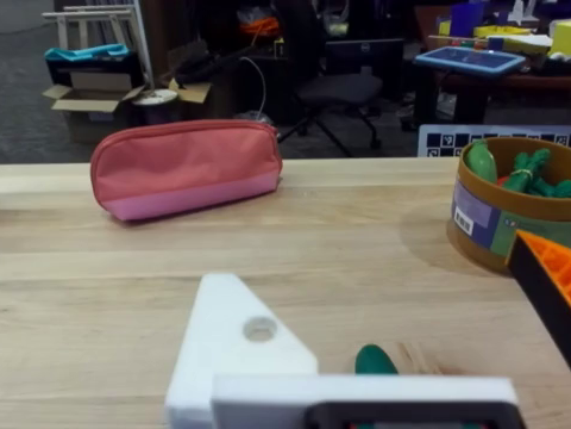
Question: Which is the more faraway one, the spot at pixel 157,23 or the spot at pixel 481,259?
Answer: The spot at pixel 157,23.

Question: Is the spot at pixel 257,50 farther from the camera than the spot at pixel 413,244? Yes or no?
Answer: Yes.

Question: depth of the spot at pixel 309,101
Say it as you would aloud.
Answer: Two hundred thirty-seven centimetres.

Question: Is the spot at pixel 111,38 out past 200 centimetres from the camera? Yes or no?
Answer: Yes.

Question: I want to know how far the spot at pixel 439,165 is from the camera. Say it as you would aloud.
Answer: Sixty-four centimetres.

Question: Roughly how far is the spot at pixel 413,244 from the spot at pixel 309,101 in the actual scene? Say it as you would aloud.
Answer: Two hundred centimetres.

